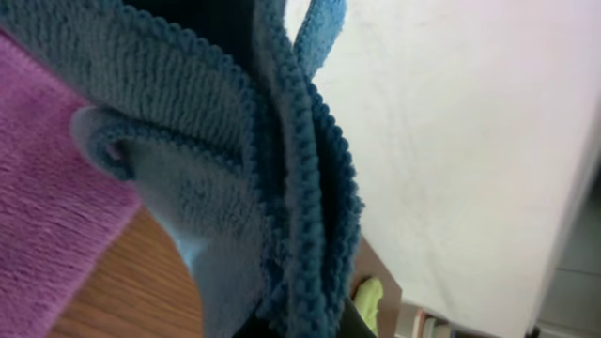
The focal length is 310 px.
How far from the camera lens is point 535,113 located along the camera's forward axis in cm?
34.5

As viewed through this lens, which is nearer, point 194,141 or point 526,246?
point 194,141

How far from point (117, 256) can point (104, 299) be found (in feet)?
0.11

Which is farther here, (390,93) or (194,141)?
(390,93)

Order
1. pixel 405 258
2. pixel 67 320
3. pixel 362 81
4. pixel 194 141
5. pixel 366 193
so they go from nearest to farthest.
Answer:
pixel 194 141
pixel 67 320
pixel 362 81
pixel 366 193
pixel 405 258

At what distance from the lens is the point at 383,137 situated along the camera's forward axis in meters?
0.45

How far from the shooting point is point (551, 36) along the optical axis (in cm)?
27.5

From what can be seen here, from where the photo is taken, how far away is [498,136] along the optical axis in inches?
15.30

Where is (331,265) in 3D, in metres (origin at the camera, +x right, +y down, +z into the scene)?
(0.006, 0.022, 0.071)

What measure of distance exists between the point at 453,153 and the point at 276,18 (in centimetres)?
41.5

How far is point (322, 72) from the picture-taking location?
0.37m

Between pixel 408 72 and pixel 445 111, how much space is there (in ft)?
0.25

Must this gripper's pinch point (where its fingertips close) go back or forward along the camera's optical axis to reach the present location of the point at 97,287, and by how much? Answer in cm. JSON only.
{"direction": "forward", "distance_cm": 14.8}

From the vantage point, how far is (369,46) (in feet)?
1.09

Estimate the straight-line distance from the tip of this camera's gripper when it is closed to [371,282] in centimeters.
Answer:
68.7

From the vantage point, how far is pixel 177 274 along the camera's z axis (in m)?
0.31

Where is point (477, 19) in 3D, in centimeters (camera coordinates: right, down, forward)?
(16.3, -14.0, 28.2)

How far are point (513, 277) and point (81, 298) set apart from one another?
2.912ft

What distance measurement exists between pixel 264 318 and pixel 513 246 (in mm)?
724

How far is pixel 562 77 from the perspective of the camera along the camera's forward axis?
0.993 ft

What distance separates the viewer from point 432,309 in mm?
1238

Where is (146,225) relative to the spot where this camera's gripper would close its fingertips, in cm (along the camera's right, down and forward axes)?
(-14.2, 1.8, 18.2)

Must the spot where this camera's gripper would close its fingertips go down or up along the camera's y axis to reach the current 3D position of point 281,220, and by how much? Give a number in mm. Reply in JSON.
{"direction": "up", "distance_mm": 20}

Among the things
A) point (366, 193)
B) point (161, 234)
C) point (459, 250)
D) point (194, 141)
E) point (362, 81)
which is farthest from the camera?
point (459, 250)

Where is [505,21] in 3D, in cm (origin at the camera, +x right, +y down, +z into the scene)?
(18.5, -13.6, 27.6)

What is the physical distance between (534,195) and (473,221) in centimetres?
13.0

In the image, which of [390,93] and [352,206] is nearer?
[352,206]
